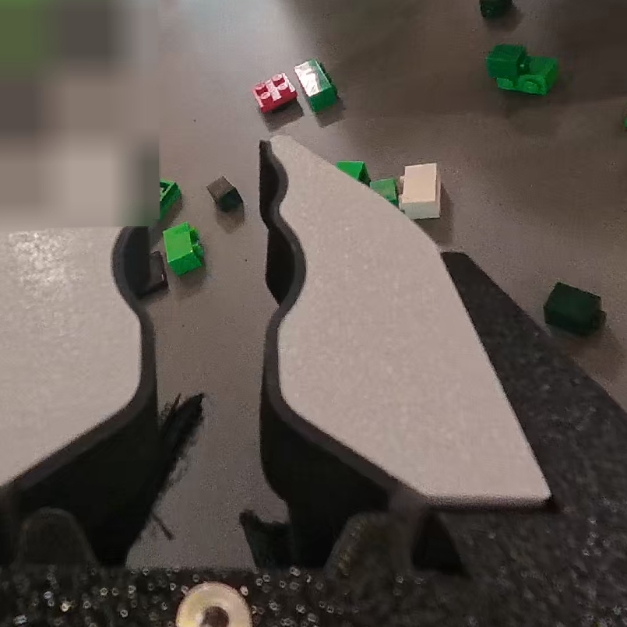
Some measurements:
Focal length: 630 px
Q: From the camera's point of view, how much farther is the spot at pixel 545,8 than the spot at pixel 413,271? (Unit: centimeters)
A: approximately 14.2 cm
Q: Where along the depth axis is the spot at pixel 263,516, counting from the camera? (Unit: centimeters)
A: approximately 16.7 cm
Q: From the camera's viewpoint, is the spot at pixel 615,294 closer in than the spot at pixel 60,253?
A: no
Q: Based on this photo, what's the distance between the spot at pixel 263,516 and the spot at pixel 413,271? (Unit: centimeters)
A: approximately 9.4 cm
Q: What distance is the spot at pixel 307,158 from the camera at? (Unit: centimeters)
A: approximately 11.5 cm
